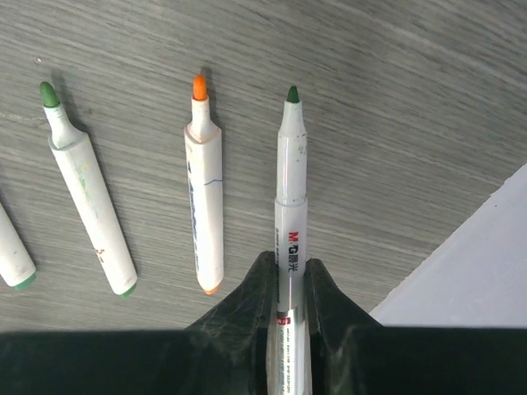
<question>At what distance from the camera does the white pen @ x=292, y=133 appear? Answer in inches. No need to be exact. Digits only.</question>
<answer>4</answer>
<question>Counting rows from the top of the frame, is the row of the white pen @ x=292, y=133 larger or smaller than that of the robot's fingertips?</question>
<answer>smaller</answer>
